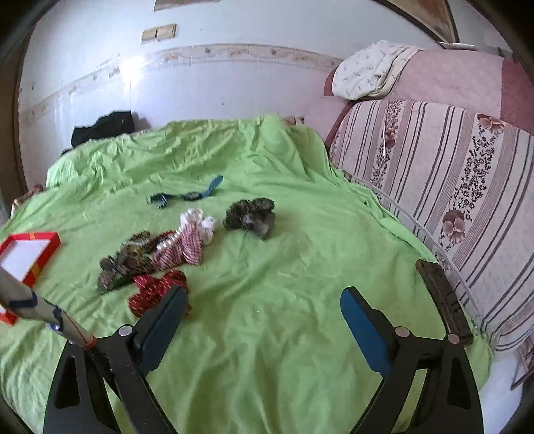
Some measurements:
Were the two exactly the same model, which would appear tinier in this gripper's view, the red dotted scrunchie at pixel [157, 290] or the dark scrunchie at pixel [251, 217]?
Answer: the dark scrunchie
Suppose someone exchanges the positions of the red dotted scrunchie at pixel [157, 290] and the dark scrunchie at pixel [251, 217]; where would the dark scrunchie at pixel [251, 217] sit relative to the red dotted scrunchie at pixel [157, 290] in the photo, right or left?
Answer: left
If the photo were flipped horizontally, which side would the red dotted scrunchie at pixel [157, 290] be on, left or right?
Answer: right
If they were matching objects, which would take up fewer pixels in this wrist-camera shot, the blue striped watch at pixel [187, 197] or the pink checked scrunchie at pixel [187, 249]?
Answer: the blue striped watch
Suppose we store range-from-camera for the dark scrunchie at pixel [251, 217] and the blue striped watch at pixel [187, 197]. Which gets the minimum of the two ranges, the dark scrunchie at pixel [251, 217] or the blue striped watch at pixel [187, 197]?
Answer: the dark scrunchie
